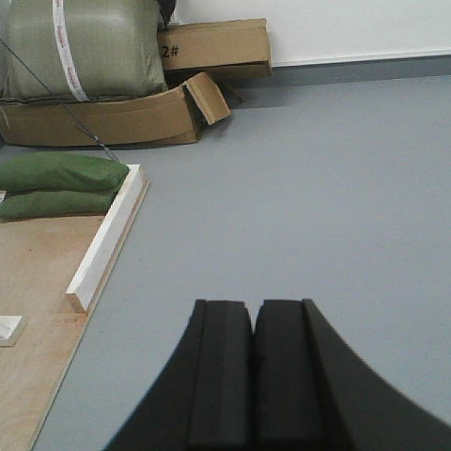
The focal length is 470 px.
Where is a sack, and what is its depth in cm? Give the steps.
Position in the image: (113, 33)
Edge pixels: (14, 50), (158, 50)
Span in pixels = 158 − 14 = 144 px
Real span ≈ 56.0 cm
Distance = focal length × real span / span in pixels = 470 × 56.0 / 144 = 182.8 cm
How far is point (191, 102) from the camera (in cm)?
204.4
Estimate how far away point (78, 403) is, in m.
1.12
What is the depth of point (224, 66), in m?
2.12
